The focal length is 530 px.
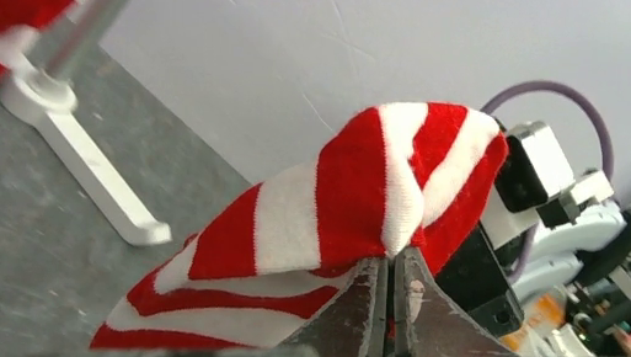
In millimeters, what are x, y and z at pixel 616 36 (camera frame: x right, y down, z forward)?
(436, -207, 714)

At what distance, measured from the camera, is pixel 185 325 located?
15.0cm

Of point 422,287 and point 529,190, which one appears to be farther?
point 529,190

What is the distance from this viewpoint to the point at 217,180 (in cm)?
73.1

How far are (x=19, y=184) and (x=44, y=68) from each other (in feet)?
0.399

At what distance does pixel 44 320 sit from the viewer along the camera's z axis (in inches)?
15.63

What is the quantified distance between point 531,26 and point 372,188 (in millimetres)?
691

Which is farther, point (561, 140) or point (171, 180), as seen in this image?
point (561, 140)

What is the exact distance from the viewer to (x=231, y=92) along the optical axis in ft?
2.602

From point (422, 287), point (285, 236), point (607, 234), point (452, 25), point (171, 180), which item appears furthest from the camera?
point (452, 25)

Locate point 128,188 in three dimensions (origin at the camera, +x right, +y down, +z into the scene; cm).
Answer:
(-17.5, 1.0, 53.9)

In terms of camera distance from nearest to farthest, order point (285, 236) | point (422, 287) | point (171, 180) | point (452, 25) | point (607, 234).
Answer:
point (422, 287) → point (285, 236) → point (607, 234) → point (171, 180) → point (452, 25)

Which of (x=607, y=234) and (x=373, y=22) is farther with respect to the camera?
(x=373, y=22)

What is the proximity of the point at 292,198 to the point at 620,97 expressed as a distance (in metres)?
0.768

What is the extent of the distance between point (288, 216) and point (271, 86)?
66.1cm

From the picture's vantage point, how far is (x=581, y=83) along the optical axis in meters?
0.741

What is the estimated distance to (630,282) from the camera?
97.7cm

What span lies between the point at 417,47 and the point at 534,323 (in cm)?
62.0

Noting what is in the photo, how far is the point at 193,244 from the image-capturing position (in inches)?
5.91

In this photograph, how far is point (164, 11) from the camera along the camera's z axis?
2.514 ft

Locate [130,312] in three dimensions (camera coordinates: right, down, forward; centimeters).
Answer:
(-5.1, 3.7, 15.7)

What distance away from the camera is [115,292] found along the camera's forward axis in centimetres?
45.9

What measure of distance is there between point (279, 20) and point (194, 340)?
66.3 centimetres
